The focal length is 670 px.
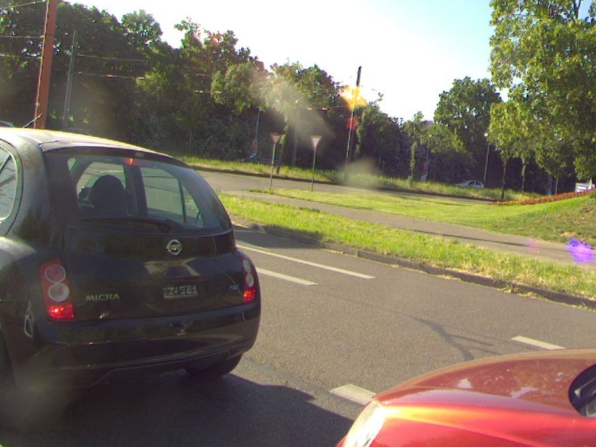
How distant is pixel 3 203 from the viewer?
4650mm

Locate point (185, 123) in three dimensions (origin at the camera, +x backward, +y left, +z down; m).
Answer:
(-73.72, 11.34, -10.18)

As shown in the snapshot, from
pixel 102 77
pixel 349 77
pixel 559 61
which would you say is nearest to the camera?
pixel 559 61

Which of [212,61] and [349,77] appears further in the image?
[212,61]

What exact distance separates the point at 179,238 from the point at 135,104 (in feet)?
247

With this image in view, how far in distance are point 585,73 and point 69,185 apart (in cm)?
1982

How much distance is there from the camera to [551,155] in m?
38.9

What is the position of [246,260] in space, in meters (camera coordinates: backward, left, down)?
(-4.75, 0.33, 0.24)

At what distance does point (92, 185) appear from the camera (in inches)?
193

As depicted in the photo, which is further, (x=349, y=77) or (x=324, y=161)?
(x=324, y=161)

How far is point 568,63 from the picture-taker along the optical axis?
18.1m

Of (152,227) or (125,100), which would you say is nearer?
(152,227)

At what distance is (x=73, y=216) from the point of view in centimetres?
391

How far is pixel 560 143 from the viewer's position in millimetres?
38978

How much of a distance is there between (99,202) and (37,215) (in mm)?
1119

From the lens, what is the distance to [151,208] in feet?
13.7

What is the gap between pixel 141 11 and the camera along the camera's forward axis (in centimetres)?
7943

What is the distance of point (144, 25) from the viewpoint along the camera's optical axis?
7861 centimetres

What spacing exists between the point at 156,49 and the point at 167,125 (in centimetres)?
1199

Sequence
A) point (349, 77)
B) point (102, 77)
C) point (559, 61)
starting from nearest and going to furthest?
point (559, 61)
point (349, 77)
point (102, 77)

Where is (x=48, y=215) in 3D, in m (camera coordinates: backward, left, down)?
(-3.85, 1.27, -0.05)

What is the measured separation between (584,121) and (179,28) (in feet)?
211

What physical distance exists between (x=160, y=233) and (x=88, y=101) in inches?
2744
